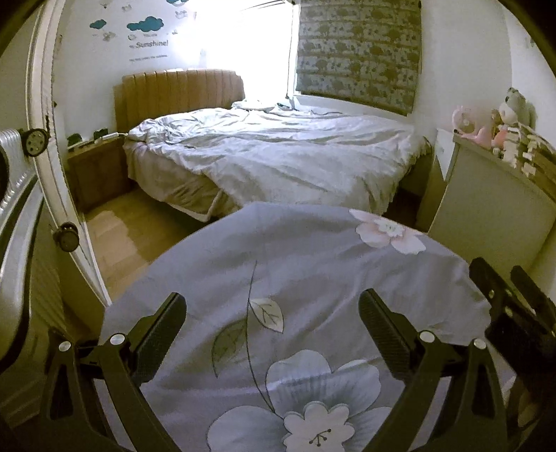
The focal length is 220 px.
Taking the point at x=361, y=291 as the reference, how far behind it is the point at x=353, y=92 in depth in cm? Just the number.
142

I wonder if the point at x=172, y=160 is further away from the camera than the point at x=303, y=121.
Nope

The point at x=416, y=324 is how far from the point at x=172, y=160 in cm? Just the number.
116

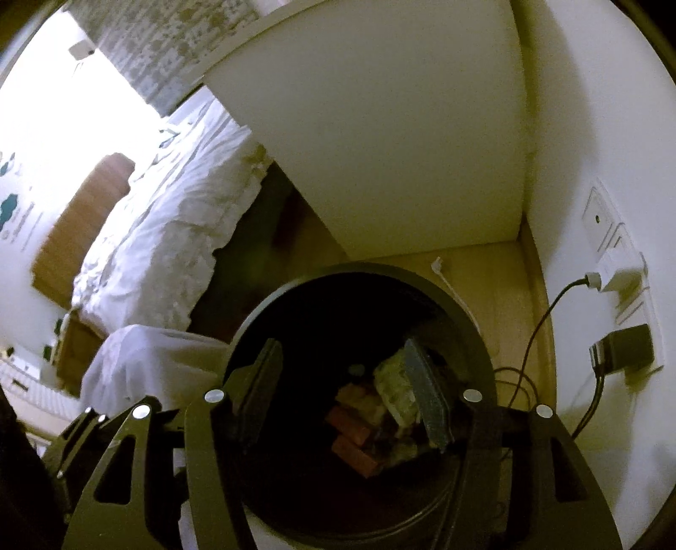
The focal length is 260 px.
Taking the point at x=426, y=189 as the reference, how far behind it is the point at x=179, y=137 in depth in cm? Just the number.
99

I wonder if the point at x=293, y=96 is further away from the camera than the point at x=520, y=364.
Nope

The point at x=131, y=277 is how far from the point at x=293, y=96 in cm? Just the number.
61

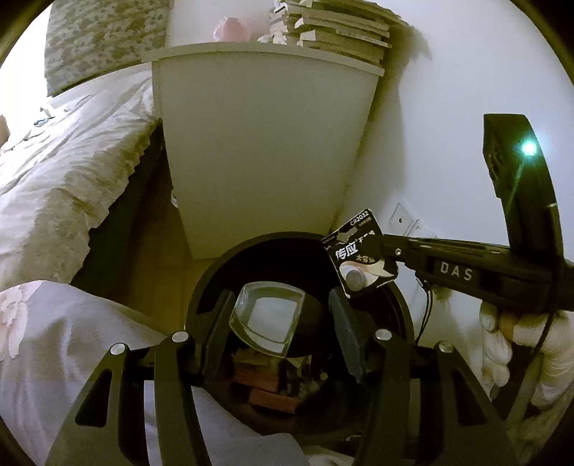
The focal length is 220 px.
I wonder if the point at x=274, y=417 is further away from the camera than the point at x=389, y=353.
Yep

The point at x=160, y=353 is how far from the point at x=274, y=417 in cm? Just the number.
37

